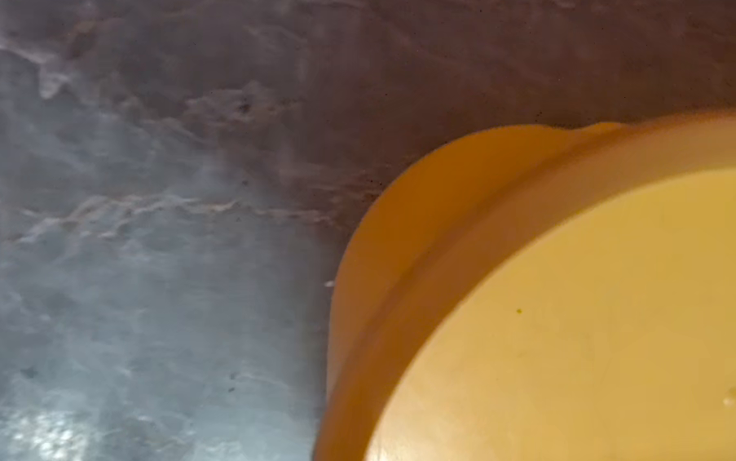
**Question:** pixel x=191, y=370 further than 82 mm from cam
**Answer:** Yep

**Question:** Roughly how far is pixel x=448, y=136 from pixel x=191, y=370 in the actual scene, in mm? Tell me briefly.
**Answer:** Taking depth into account, pixel x=448, y=136 and pixel x=191, y=370 are 84 mm apart.

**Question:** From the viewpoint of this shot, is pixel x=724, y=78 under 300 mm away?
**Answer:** Yep

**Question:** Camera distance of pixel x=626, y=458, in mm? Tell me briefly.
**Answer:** The depth of pixel x=626, y=458 is 160 mm.

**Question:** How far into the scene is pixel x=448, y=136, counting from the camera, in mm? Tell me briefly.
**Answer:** Pixel x=448, y=136 sits 135 mm from the camera.

